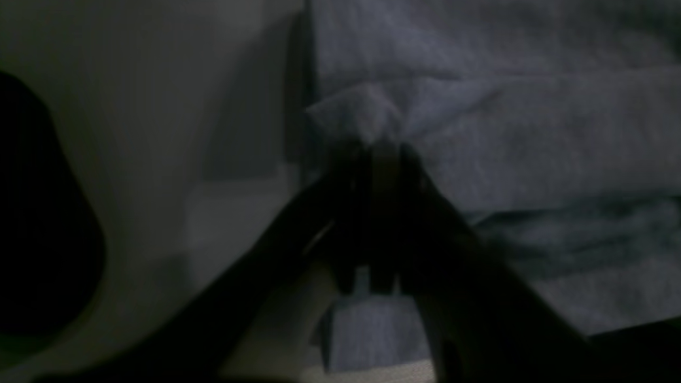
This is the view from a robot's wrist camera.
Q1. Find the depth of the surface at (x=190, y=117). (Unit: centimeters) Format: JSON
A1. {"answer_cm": 16.9}

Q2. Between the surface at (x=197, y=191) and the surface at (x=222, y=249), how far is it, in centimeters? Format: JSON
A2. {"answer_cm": 2.9}

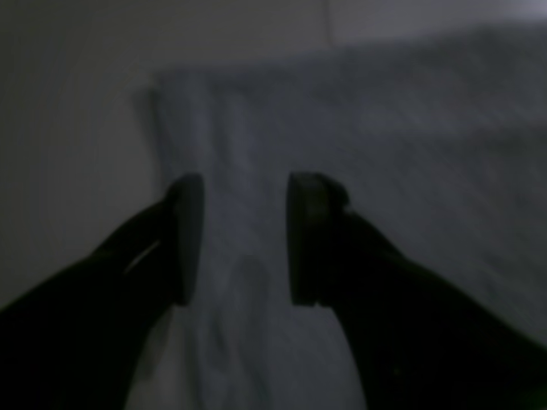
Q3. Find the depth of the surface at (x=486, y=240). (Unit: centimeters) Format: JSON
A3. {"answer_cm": 16.4}

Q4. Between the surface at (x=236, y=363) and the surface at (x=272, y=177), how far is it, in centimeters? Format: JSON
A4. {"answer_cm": 9.8}

